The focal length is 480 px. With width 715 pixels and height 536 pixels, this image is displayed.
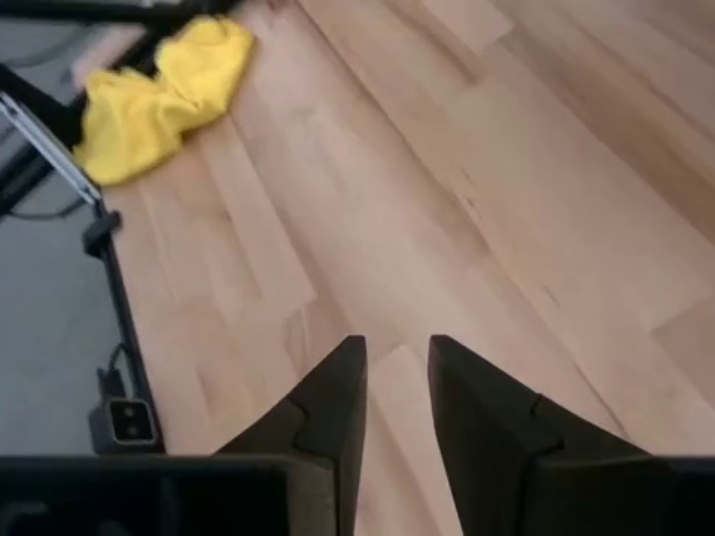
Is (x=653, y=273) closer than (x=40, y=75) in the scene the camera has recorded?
Yes

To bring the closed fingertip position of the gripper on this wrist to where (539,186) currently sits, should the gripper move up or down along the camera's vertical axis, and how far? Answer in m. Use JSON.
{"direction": "up", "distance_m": 0.081}

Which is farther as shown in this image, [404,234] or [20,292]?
[20,292]

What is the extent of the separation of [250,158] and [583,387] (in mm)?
380

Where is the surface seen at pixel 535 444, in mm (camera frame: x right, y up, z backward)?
(23, -23, -61)

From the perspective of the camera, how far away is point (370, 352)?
38.1cm

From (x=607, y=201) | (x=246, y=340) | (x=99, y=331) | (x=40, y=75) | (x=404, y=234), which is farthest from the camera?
(x=40, y=75)

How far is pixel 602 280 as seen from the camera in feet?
1.064

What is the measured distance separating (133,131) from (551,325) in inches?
19.61

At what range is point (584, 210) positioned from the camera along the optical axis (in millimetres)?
345

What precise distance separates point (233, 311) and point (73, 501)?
0.431 metres

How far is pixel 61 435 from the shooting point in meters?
1.718

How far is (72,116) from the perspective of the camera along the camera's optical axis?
0.638 metres

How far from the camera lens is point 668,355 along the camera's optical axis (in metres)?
0.294

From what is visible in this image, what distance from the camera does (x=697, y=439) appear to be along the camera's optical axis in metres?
0.274

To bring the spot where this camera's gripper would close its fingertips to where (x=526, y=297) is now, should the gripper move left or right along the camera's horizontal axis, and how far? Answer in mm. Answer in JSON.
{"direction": "right", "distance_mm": 110}

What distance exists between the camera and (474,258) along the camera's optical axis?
36.9 cm

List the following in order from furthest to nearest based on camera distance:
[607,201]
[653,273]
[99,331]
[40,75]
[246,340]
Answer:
1. [40,75]
2. [99,331]
3. [246,340]
4. [607,201]
5. [653,273]

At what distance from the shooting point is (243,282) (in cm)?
46.1

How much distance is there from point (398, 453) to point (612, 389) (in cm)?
15.0

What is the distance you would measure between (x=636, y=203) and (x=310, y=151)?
0.290 metres

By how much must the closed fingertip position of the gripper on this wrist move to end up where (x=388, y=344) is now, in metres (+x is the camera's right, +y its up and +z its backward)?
(0.013, -0.041, -0.268)

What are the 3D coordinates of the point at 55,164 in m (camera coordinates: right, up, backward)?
(-0.375, 0.129, -0.599)

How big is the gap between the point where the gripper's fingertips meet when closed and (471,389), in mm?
30

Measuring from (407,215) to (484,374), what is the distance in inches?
12.94

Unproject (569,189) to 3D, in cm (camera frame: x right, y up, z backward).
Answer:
(15.6, 5.7, -35.4)

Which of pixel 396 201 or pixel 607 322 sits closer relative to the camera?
pixel 607 322
